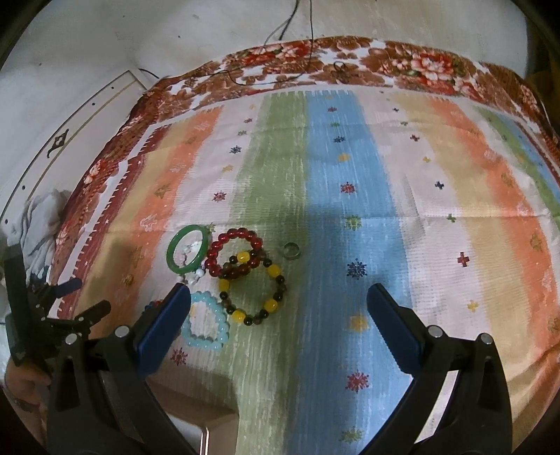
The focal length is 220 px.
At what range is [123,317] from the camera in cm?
22.7

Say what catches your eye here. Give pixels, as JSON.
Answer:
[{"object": "green bangle", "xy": [187, 254]}, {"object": "grey ring", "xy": [291, 251]}]

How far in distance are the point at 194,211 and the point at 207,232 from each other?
0.056m

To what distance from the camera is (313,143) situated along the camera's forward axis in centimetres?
35.0

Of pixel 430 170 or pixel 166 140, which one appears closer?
pixel 430 170

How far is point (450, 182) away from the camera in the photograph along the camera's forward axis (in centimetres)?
24.7

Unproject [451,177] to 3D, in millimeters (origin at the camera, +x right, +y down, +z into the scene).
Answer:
(269, -77, 251)

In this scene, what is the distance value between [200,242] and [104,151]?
2.391 feet

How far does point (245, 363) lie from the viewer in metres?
0.184

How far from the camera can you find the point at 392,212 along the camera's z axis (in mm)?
244

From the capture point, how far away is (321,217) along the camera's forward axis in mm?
264

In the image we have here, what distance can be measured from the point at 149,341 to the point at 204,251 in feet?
0.679

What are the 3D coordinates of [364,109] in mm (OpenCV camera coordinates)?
(182, -253, 389)

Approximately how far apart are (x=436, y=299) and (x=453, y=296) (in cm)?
2.5

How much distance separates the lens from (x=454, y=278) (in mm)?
180

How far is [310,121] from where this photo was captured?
39.1cm

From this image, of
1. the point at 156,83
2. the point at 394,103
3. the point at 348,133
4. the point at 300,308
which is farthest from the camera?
the point at 156,83

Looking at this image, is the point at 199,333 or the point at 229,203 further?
the point at 229,203
